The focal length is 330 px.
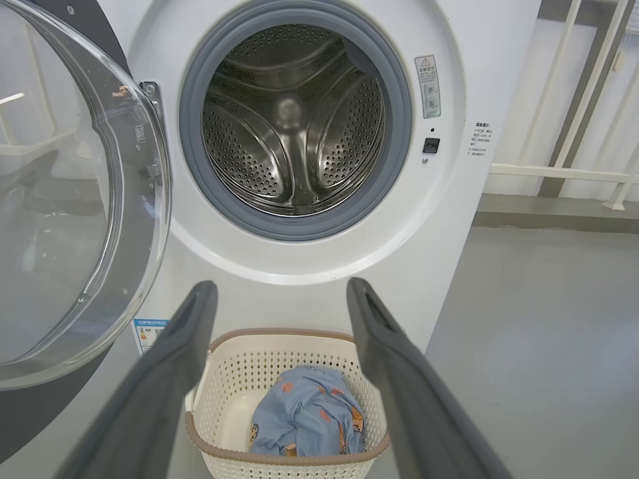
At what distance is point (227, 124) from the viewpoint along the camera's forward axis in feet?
2.21

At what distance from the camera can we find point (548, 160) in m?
1.46

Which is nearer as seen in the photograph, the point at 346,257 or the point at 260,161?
the point at 346,257

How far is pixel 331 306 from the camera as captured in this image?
0.60 metres

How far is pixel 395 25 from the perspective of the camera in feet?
1.35

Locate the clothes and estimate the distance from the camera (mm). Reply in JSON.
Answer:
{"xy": [308, 420], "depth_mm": 470}

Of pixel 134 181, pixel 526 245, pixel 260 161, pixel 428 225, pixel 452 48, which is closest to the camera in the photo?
pixel 134 181

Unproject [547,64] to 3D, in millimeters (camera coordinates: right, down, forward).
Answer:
(856, -657, 1258)

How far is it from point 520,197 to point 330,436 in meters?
1.48

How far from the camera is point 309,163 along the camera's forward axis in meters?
0.77

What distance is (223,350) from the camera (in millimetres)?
549

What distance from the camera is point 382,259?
0.56m

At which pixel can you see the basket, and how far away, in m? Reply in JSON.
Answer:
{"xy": [238, 379], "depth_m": 0.591}

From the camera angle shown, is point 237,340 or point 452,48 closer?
point 452,48

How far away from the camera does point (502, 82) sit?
44.7 centimetres

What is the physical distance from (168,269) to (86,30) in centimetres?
34.9

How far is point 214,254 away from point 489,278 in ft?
2.90

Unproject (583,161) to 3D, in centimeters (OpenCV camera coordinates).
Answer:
(112.6, -33.5, 145.7)

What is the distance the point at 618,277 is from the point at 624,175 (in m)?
0.58
